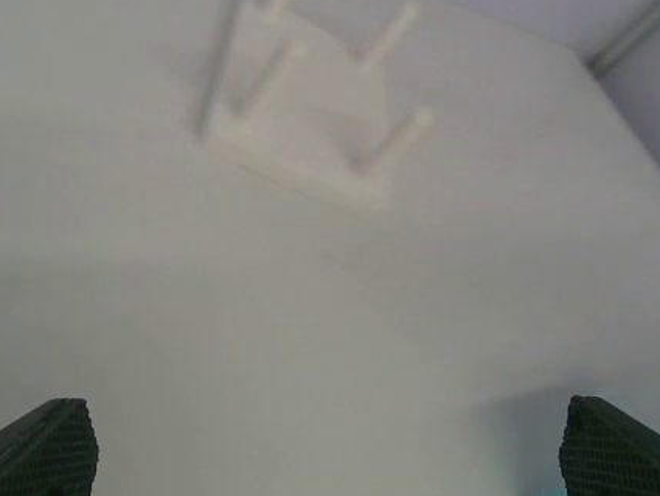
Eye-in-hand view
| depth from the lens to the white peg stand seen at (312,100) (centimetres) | 38.6 |
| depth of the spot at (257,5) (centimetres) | 41.3 |
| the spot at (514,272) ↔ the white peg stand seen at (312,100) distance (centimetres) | 18.4 |
